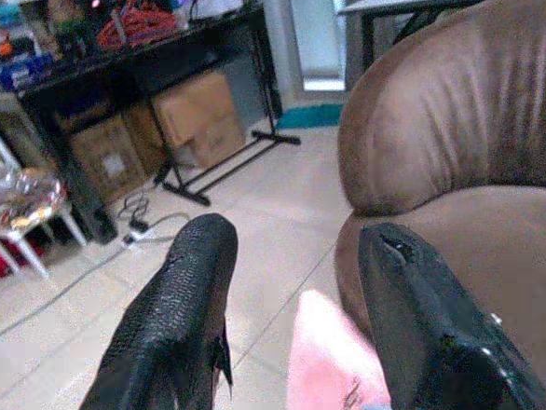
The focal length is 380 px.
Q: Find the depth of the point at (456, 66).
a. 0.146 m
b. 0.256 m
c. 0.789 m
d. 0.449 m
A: c
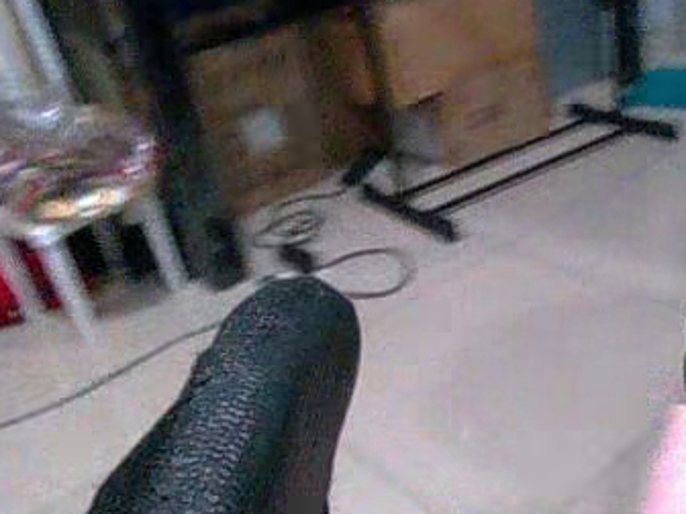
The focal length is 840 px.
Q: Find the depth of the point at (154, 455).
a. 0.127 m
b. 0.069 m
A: b
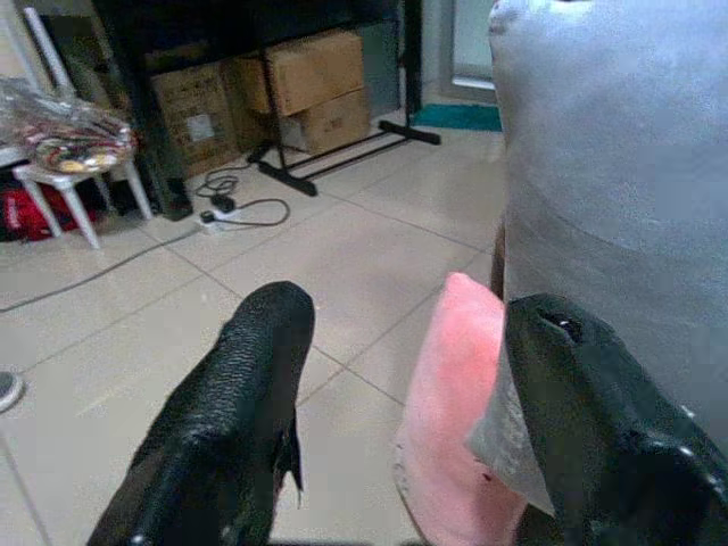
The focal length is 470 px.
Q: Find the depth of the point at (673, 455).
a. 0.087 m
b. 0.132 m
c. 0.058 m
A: c
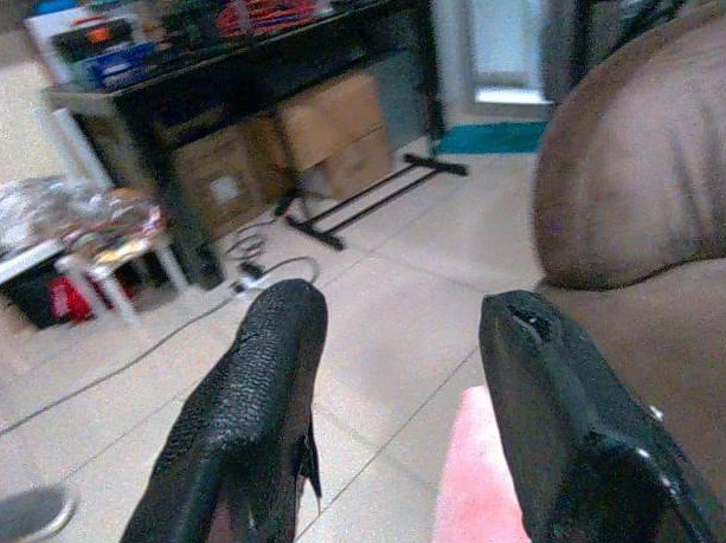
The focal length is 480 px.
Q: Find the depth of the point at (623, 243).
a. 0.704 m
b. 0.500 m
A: a
